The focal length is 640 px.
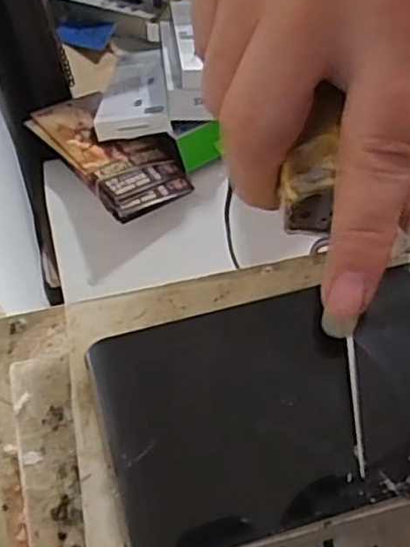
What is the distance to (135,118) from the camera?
89.9 centimetres

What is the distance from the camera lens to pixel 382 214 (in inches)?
7.21

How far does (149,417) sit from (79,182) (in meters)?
0.791

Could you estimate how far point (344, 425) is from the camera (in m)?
0.181

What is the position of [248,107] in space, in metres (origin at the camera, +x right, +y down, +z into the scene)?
(0.013, -0.047, 0.192)

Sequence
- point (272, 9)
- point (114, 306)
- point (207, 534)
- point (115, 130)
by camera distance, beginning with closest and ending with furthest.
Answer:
point (207, 534) < point (272, 9) < point (114, 306) < point (115, 130)

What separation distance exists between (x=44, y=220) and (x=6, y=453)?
0.652 meters

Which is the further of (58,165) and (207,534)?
(58,165)

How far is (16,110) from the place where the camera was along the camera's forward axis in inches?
40.06

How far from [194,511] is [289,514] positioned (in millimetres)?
26

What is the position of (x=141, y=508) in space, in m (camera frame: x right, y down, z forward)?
(-0.018, 0.065, 0.172)

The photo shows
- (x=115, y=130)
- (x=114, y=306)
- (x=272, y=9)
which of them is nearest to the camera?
(x=272, y=9)

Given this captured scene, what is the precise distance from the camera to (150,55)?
1.019m

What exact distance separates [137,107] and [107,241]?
0.603 ft

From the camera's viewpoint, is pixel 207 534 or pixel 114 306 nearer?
pixel 207 534

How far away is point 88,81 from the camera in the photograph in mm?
1138

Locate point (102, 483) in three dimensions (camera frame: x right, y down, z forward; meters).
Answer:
(-0.029, 0.059, 0.179)

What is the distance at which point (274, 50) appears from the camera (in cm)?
18.9

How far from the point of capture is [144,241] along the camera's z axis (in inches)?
35.93

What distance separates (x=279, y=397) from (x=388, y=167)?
0.240ft

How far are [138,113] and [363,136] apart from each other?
0.752 metres

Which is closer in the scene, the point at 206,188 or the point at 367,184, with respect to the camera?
the point at 367,184

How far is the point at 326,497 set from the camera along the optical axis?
171mm
